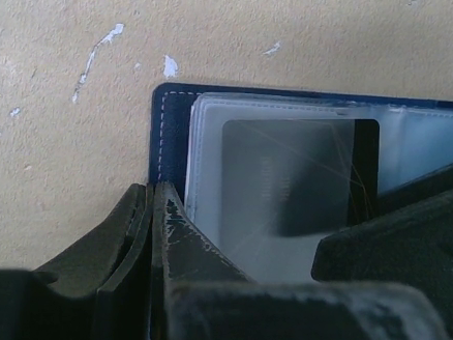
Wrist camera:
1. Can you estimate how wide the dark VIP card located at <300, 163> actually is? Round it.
approx. 2 inches
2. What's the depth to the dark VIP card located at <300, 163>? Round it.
approx. 6 inches
